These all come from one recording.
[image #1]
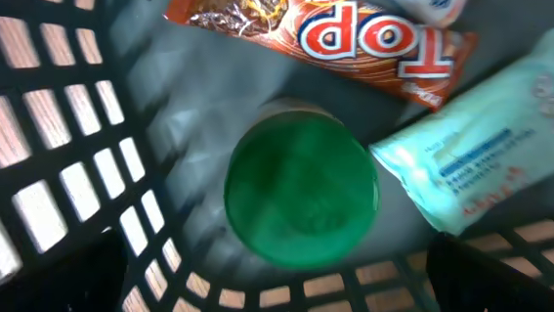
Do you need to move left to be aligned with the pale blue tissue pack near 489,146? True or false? false
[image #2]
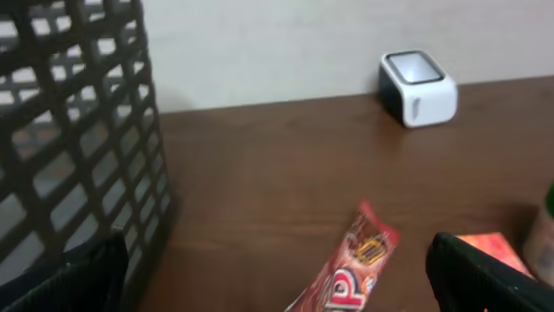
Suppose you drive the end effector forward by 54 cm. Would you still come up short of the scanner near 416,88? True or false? false
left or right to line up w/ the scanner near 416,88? Right, as far as I can tell.
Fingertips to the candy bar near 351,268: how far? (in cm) I'd put it at 19 cm.
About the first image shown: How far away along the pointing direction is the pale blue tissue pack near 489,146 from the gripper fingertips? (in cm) 10 cm in the pointing direction.
